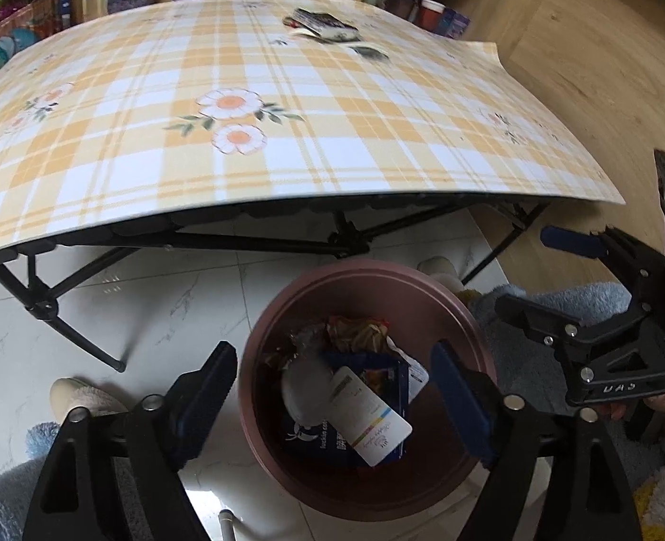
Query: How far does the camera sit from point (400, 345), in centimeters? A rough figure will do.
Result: Roughly 39 cm.
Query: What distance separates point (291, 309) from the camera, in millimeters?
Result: The depth is 284 mm.
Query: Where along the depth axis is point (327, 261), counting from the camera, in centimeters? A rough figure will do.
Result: I'd estimate 71 cm.
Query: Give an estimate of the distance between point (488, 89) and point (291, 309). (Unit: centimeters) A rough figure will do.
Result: Estimated: 41 cm.
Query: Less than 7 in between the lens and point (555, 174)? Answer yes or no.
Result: No.
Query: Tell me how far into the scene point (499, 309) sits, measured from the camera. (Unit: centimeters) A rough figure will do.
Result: 15 cm, roughly.
